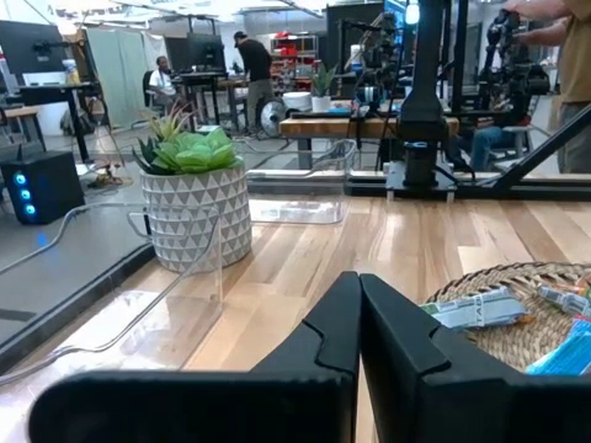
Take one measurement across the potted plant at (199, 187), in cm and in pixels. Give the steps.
True size ≈ 12.1 cm
Edges: (146, 200), (244, 178)
Size in pixels = √((244 − 146)² + (200 − 178)²) = 100 px
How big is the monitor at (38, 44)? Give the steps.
True size ≈ 59.4 cm
Edges: (2, 49), (62, 41)
Size in pixels = √((62 − 2)² + (49 − 41)²) = 61 px
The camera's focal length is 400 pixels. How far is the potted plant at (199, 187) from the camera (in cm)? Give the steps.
Distance = focal length × true size / size in pixels = 400 × 12.1 / 100 = 48.4 cm
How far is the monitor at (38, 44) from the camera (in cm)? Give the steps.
Distance = focal length × true size / size in pixels = 400 × 59.4 / 61 = 389.5 cm
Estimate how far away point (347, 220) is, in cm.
65.3
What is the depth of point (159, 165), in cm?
46.7
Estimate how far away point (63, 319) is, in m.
0.411
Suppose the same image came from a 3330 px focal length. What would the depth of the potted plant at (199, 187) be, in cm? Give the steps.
Distance = focal length × true size / size in pixels = 3330 × 12.1 / 100 = 402.9 cm
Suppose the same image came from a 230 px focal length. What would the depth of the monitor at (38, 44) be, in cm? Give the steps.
Distance = focal length × true size / size in pixels = 230 × 59.4 / 61 = 224.0 cm
